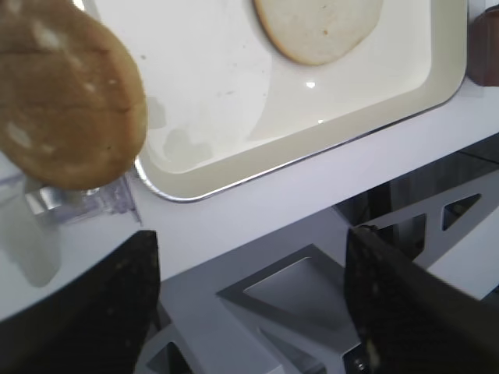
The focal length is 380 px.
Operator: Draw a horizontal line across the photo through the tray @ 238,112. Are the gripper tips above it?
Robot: No.
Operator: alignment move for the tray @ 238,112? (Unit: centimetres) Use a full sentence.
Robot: In the plane perpendicular to the gripper's axis, the tool must move to align with the tray @ 238,112 by 0.7 cm left and 1.4 cm up.
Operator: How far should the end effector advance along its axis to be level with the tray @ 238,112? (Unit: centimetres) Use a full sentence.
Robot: Depth-wise, along the approach, the tray @ 238,112 lies in front of the fingers by 14.0 cm.
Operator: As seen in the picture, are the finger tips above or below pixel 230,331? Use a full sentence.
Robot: The finger tips appear above pixel 230,331 in the picture.
